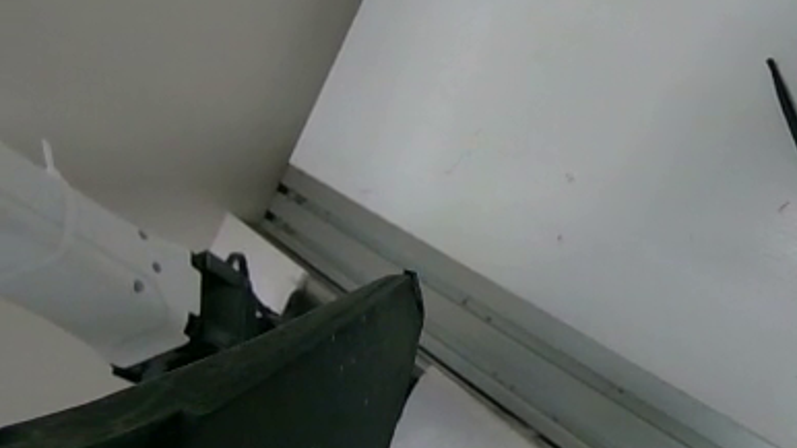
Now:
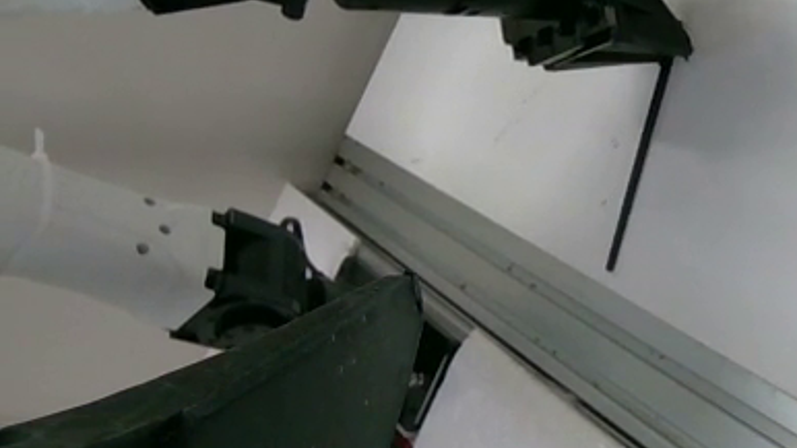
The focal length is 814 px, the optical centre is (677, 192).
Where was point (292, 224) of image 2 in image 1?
[237, 259]
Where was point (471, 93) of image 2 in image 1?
[420, 124]
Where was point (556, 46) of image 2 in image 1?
moved
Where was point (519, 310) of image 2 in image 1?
[475, 345]
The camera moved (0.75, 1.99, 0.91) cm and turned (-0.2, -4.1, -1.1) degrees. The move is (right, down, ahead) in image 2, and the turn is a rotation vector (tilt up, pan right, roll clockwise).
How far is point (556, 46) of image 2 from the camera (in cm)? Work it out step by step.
Match in image 1: it moved, so can't triangulate
Estimated depth ~ 42.5 cm
